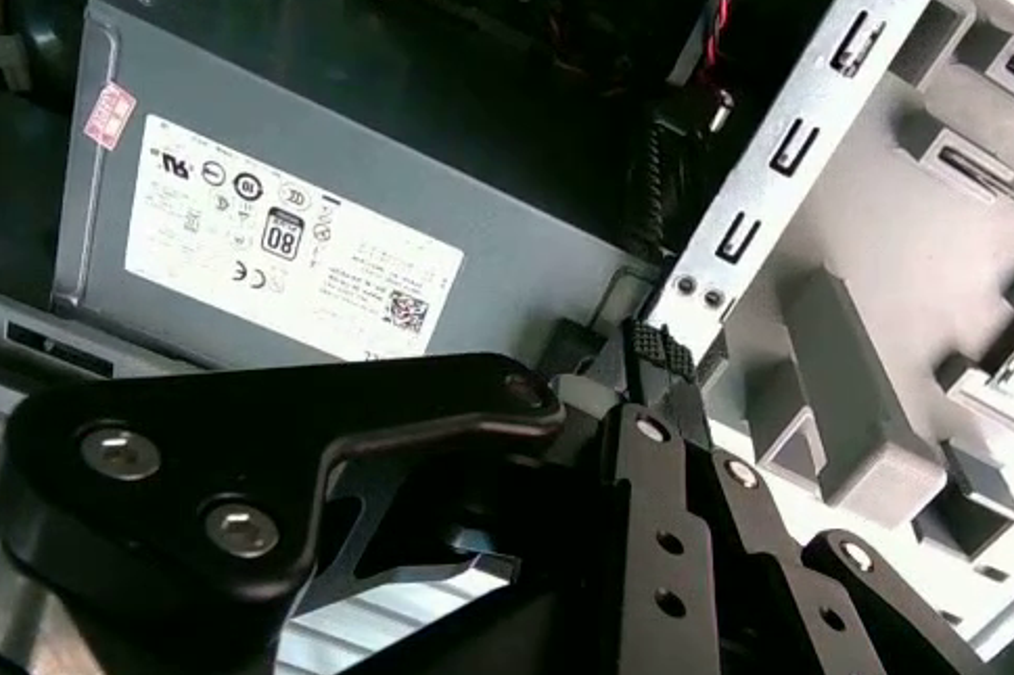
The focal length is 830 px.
Could you tell me how long the bright white label at (x=233, y=233) is in the real world, in meters?
0.078
How far back from the lens is the bright white label at (x=233, y=233), in meters?
0.202
